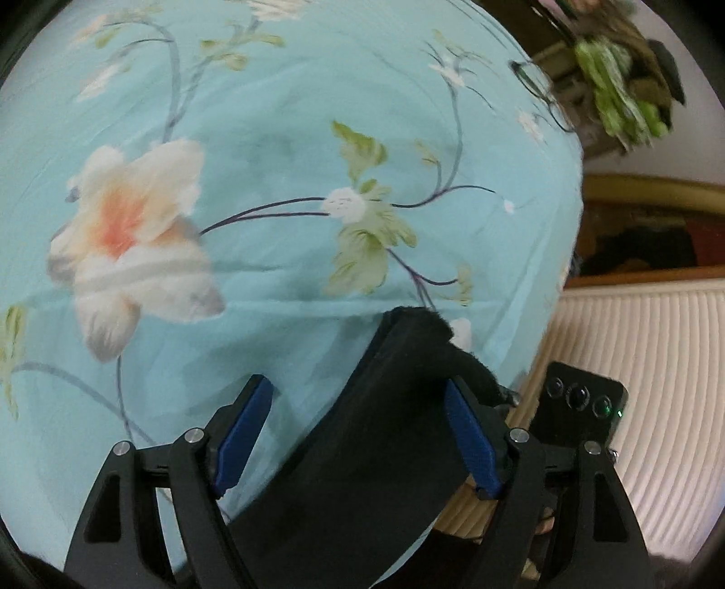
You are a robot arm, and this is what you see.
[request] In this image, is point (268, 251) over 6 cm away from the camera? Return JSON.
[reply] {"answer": true}
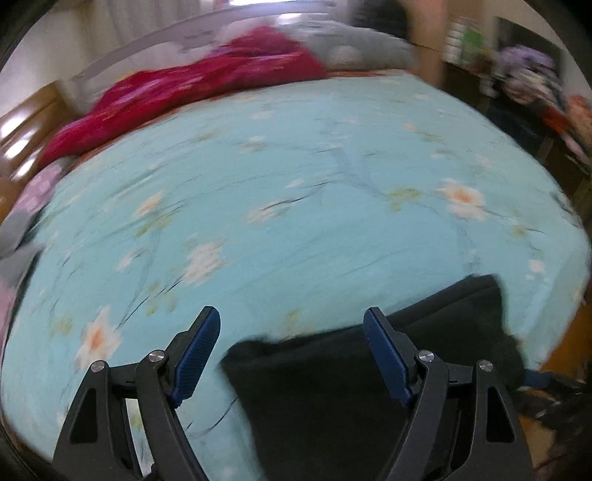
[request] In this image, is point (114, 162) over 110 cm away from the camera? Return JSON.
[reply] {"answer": false}
